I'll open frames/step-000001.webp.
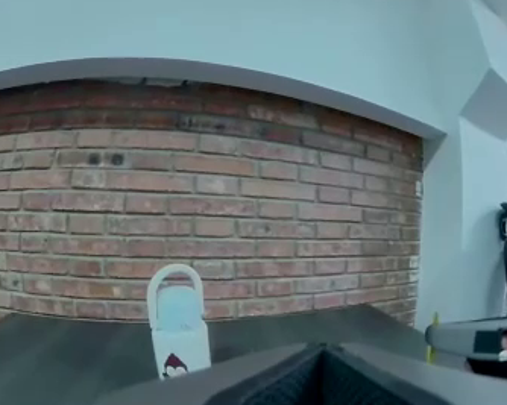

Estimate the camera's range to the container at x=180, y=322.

31.0 cm from the camera.

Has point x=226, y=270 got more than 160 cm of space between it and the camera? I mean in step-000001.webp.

no

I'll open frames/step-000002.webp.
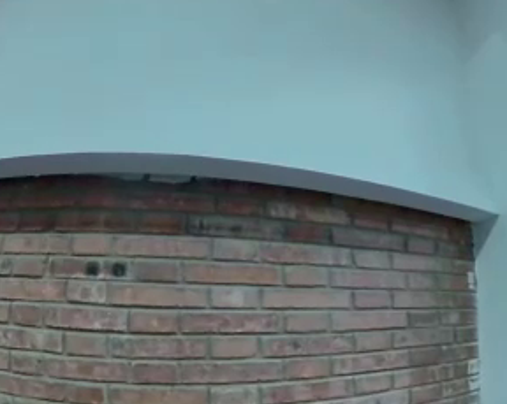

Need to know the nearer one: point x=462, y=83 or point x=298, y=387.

Point x=298, y=387 is closer to the camera.

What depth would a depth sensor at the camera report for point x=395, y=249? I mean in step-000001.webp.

It's about 71.7 cm away.

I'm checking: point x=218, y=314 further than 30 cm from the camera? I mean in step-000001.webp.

yes

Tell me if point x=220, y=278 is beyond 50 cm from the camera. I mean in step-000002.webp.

yes

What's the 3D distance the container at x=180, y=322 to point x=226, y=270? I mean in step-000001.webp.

Somewhere around 33.2 cm.

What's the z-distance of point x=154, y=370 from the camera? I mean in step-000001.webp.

The depth is 38.6 cm.

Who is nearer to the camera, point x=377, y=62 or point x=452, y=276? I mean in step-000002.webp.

Point x=452, y=276 is nearer the lens.

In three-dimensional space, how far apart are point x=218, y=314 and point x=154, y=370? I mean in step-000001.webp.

My estimate is 25.7 cm.

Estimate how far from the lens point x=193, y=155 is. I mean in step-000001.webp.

It's 65.8 cm away.

